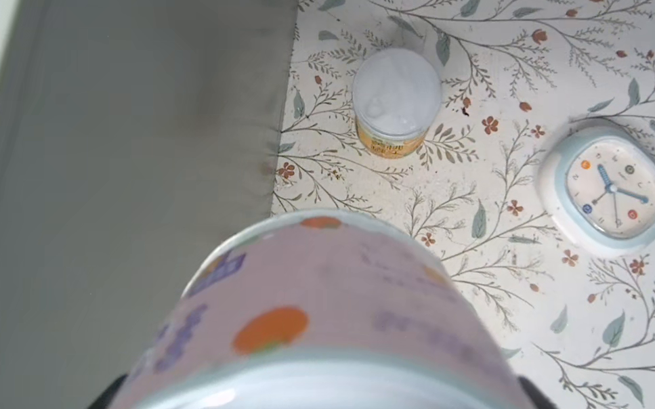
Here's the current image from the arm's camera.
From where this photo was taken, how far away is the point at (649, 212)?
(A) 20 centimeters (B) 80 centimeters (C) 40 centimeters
(C) 40 centimeters

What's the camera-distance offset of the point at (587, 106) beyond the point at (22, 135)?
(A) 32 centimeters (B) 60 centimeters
(A) 32 centimeters

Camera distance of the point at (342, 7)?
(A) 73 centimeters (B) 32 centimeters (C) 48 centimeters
(C) 48 centimeters

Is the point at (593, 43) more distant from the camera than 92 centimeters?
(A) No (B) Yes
(A) No

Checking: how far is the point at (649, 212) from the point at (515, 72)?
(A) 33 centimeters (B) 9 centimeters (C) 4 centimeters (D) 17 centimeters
(D) 17 centimeters

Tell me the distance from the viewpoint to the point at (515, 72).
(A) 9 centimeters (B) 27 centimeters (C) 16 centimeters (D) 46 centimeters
(D) 46 centimeters

